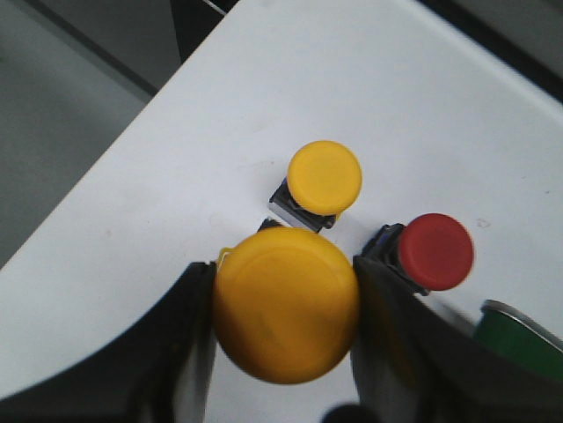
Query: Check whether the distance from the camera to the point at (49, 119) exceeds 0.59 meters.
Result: yes
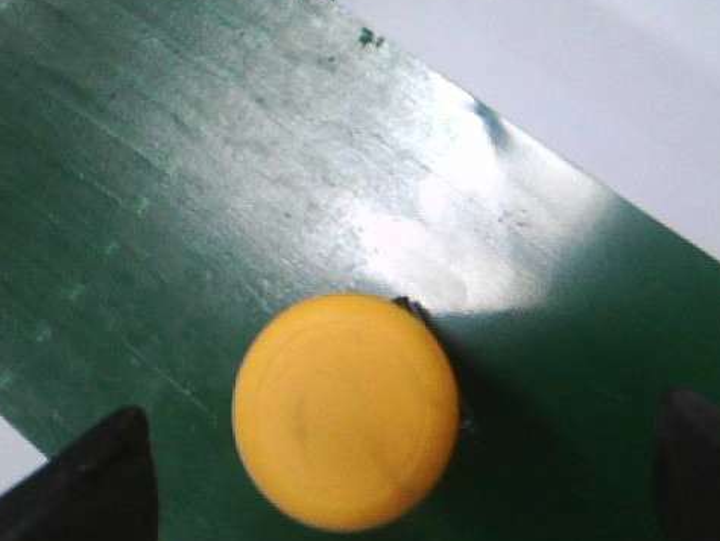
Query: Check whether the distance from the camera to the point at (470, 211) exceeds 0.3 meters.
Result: no
